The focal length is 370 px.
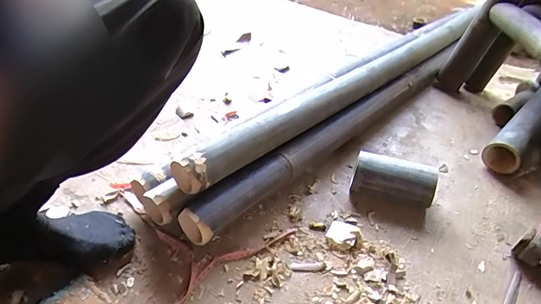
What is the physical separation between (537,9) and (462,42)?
17.4 cm

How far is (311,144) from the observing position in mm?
700

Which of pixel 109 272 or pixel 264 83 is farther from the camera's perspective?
pixel 264 83

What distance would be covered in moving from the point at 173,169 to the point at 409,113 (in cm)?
61.9

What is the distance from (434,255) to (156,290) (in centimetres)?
43.9

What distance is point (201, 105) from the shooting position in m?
0.895

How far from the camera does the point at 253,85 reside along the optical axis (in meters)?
0.967

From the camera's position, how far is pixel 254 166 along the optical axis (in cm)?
61.3

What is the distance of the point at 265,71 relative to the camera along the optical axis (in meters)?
1.034

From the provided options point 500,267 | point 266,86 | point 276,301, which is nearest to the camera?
point 276,301

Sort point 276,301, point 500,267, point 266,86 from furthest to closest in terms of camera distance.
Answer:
point 266,86 > point 500,267 > point 276,301

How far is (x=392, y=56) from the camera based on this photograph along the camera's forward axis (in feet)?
2.935

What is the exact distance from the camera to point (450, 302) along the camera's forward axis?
538 mm

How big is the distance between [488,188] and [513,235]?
110 millimetres

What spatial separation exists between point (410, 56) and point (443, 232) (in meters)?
0.495

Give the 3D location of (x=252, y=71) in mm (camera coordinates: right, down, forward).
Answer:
(-50, -224, 1023)

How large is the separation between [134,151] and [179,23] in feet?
1.305

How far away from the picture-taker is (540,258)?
0.567m

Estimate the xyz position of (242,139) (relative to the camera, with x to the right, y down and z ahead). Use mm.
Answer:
(-44, -20, 587)

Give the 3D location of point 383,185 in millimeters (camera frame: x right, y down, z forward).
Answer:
(202, 60, 653)

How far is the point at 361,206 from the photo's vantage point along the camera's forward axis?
0.675m

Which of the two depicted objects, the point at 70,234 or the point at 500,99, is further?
the point at 500,99
